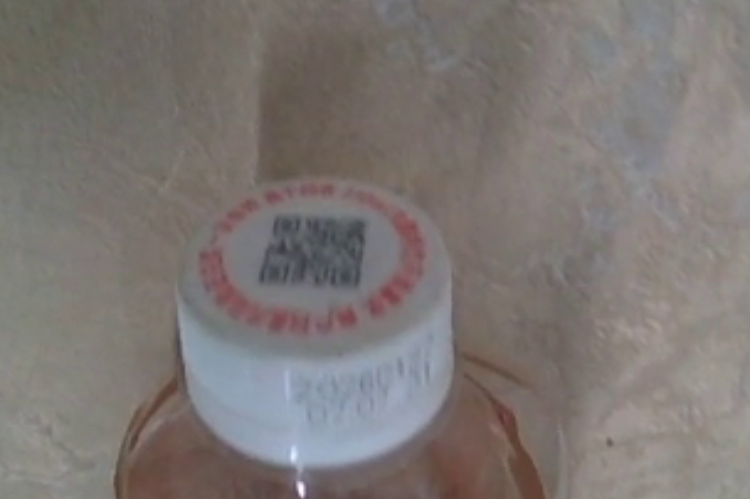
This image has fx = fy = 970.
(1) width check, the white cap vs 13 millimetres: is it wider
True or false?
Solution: True.
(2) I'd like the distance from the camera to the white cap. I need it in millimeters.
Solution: It's about 96 millimetres away.
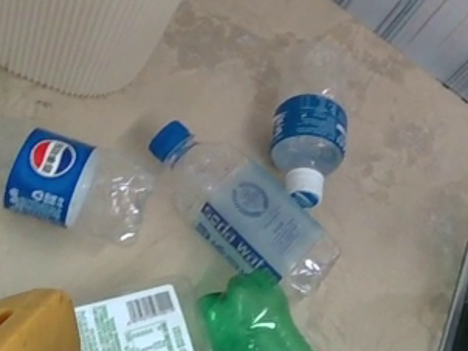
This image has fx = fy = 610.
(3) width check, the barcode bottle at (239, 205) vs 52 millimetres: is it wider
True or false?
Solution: True.
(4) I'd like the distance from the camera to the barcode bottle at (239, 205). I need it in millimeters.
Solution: It's about 431 millimetres away.
